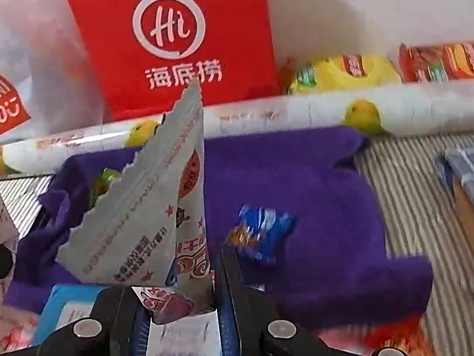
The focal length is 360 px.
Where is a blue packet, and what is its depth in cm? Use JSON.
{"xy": [260, 229], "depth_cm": 30.6}
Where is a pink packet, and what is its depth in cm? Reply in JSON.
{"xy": [143, 235], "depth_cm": 8.2}
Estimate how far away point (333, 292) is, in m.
0.22
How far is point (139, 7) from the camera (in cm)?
38.3
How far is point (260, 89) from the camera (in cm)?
42.6
